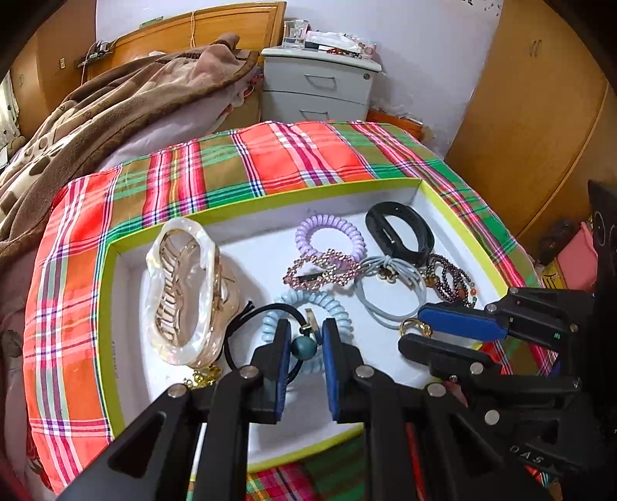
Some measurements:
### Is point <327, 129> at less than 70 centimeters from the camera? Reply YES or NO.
YES

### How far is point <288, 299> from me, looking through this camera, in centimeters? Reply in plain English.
The range from the camera to point <288, 299> is 14.6 centimeters.

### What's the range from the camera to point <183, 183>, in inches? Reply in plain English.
The camera is separated from point <183, 183> by 7.9 inches.

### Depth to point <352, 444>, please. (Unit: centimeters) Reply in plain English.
In camera coordinates, point <352, 444> has a depth of 10.8 centimeters.

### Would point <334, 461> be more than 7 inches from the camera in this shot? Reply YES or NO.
NO

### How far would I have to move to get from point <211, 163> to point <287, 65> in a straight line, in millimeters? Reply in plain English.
Point <211, 163> and point <287, 65> sit about 669 millimeters from each other.

